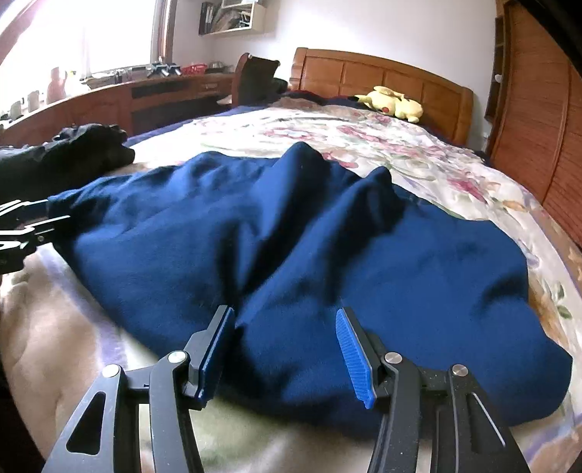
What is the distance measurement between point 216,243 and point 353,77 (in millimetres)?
1824

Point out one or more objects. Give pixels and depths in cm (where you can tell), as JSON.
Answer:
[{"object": "long wooden desk", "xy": [133, 93], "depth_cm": 90.4}, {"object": "bright window", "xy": [75, 36]}]

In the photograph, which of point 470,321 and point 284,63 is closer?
point 470,321

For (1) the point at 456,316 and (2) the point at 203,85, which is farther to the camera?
(2) the point at 203,85

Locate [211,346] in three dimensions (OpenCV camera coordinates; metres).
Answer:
(-0.029, 0.040, 0.077)

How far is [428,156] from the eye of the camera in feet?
2.36

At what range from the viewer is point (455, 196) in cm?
41.9

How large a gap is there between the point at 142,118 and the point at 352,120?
3.910 feet

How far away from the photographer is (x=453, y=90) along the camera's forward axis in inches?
47.39

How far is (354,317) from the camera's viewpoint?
10.1 cm

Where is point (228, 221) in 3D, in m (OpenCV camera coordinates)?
(-0.047, -0.012, 0.174)

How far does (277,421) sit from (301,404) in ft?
0.07

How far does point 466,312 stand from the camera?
0.13 metres

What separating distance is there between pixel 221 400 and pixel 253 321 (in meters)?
0.05

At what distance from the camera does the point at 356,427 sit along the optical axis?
79 millimetres

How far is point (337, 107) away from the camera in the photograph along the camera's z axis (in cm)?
131.7

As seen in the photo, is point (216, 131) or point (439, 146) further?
point (439, 146)

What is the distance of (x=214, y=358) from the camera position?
0.07m
